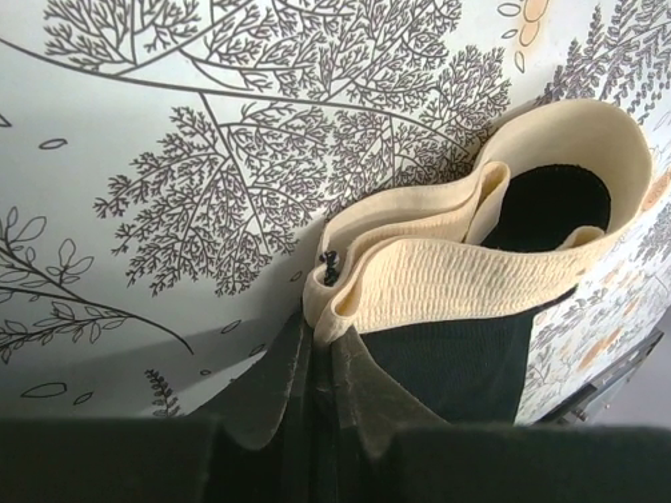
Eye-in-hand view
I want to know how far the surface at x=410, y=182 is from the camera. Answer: About 5.9 in
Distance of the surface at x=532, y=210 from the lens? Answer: About 7.3 in
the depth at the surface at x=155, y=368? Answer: About 4.8 in
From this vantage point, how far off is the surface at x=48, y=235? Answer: About 3.5 in
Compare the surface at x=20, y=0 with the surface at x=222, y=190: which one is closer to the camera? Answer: The surface at x=20, y=0
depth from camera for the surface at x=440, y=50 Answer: About 5.1 in
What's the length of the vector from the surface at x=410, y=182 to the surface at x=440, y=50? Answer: About 1.4 in
